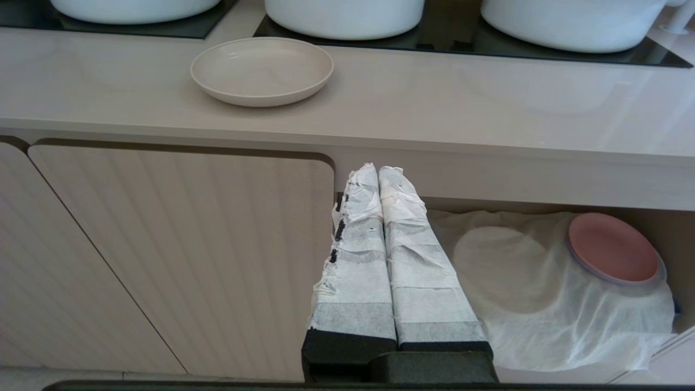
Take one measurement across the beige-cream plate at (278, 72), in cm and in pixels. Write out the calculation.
Actual size ≈ 19.3 cm
Opposite edges: (190, 72), (332, 72)
Apparent size = 332 - 190 = 142 px
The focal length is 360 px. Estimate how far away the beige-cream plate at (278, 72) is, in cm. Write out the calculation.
Distance = focal length × actual size / apparent size = 360 × 19.3 / 142 = 48.9 cm
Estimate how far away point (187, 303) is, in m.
0.714
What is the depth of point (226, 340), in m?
0.829
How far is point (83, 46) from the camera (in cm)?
57.1
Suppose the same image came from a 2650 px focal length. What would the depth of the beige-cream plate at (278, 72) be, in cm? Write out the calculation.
Distance = focal length × actual size / apparent size = 2650 × 19.3 / 142 = 360.2 cm
